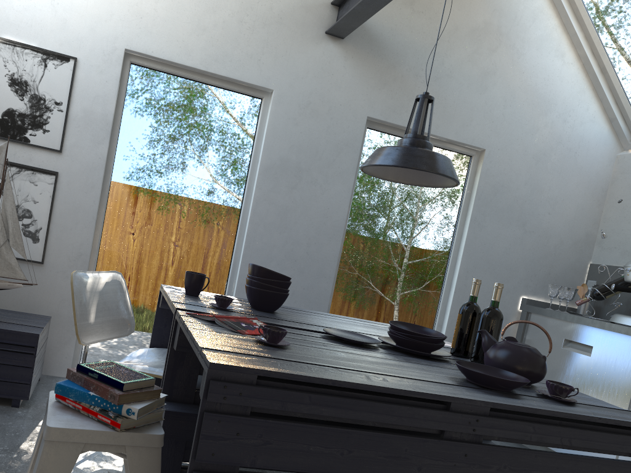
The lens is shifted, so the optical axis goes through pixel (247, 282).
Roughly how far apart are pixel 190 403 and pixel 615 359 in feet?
9.42

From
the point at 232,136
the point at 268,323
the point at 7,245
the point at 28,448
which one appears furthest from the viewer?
the point at 232,136

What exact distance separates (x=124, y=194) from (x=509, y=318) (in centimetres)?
306

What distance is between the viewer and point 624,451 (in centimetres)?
163

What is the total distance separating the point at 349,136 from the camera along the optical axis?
3755mm

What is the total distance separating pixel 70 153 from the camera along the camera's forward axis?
335cm

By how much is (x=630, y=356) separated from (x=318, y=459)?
2.90m

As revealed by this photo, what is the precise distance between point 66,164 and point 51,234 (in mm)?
449

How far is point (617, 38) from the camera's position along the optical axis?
3.87 m

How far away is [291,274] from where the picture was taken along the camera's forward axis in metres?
3.78

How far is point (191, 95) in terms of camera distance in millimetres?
3566

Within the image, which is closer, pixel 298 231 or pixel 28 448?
pixel 28 448

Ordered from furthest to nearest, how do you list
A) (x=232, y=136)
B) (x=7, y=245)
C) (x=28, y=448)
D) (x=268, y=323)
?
1. (x=232, y=136)
2. (x=7, y=245)
3. (x=28, y=448)
4. (x=268, y=323)

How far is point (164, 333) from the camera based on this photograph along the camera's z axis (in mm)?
2852

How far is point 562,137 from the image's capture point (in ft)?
13.6

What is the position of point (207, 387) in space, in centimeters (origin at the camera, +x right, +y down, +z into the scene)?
(-10, 26, 132)

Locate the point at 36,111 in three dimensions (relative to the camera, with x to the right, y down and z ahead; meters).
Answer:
(-1.28, -1.04, 3.27)

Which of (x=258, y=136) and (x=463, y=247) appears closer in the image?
(x=258, y=136)

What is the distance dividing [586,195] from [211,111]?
303 centimetres

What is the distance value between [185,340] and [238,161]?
2.02 metres

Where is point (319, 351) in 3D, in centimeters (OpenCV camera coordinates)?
(23, 23, 178)

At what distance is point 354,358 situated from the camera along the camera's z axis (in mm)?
1802

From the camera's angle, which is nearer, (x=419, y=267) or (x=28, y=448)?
(x=28, y=448)
